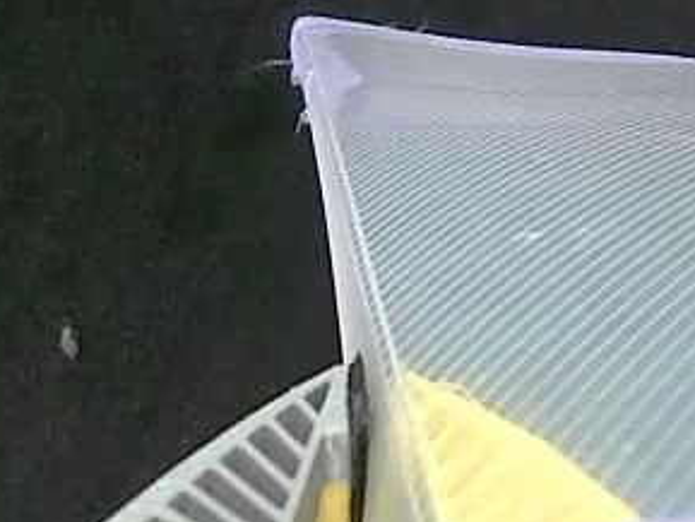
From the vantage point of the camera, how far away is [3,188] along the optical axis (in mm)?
282

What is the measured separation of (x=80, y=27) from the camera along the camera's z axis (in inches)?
11.00

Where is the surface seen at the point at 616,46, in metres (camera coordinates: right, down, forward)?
(0.072, -0.058, 0.286)

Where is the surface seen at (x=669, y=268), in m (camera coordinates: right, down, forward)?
(0.070, 0.002, 0.230)

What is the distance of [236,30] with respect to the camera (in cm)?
28.1

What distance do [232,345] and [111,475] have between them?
0.143ft

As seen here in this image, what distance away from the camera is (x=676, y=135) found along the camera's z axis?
0.885ft

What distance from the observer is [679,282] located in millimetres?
226

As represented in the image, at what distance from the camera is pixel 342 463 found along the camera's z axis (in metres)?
0.135

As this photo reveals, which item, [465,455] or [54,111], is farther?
[54,111]

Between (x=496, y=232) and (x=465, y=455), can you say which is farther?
(x=496, y=232)

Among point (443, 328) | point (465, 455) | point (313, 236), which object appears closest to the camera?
point (465, 455)

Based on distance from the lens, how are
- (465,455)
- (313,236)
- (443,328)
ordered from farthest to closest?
(313,236)
(443,328)
(465,455)

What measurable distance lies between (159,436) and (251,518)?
0.178 meters

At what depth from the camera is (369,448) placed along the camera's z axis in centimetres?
14.0

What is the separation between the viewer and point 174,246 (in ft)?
0.932

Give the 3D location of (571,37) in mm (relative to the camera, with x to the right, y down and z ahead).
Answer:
(60, -60, 285)

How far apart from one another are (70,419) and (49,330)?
23mm

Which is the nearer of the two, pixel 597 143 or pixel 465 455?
pixel 465 455

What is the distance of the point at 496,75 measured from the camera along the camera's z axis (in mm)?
271

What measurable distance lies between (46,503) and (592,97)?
0.562 feet

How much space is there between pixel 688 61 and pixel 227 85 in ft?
0.404

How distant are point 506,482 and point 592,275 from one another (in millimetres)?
117
